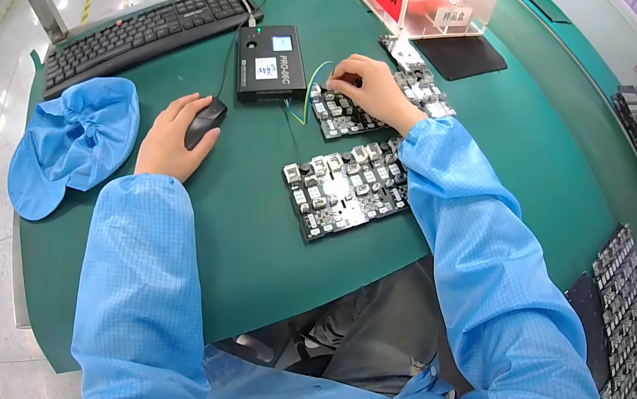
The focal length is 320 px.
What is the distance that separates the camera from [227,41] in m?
0.47

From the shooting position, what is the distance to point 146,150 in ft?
1.12

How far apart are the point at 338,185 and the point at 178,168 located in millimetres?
195

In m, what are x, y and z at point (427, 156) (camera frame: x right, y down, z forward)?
(0.128, -0.048, 0.353)

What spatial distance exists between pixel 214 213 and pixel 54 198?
23.4 centimetres

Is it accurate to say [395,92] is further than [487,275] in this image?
Yes

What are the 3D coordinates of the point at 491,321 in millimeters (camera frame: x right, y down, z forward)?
(185, 126, 279)

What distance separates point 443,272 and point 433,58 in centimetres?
42.7

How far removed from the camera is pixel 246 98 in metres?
0.43

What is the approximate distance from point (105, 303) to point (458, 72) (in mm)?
677

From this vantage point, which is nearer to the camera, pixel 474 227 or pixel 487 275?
pixel 487 275

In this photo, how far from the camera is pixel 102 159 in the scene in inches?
13.55

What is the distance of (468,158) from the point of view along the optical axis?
14.44 inches

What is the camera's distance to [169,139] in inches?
13.35

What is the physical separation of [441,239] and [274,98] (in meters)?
0.30

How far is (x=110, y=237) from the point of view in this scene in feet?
0.92

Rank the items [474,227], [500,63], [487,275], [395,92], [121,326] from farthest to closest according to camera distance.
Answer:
[500,63] → [395,92] → [474,227] → [487,275] → [121,326]

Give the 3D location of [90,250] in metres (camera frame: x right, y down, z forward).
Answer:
(-0.252, 0.061, 0.286)

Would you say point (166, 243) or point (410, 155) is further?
point (410, 155)

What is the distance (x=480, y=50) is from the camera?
594mm

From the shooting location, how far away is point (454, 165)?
1.165 ft

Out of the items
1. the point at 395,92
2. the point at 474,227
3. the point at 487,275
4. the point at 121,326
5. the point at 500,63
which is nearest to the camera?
the point at 121,326

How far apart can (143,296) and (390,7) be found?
0.62 metres
